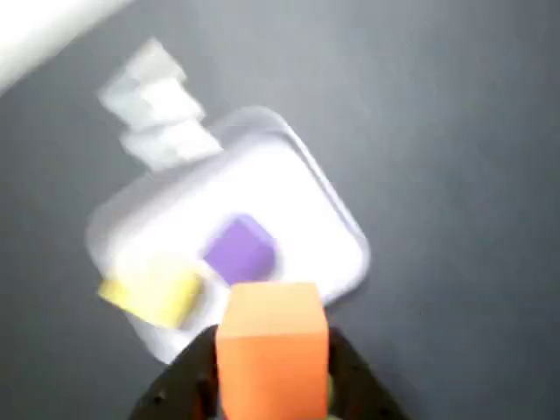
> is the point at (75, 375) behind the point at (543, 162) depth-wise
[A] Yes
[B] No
[A] Yes
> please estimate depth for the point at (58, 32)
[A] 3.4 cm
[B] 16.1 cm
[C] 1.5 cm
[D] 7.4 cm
[B] 16.1 cm
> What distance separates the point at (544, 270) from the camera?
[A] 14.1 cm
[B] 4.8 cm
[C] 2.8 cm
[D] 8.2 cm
[A] 14.1 cm
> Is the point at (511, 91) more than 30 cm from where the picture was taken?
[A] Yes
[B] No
[B] No
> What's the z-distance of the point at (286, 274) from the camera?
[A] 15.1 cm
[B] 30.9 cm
[A] 15.1 cm
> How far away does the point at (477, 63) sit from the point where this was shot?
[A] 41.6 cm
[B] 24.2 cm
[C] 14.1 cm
[C] 14.1 cm
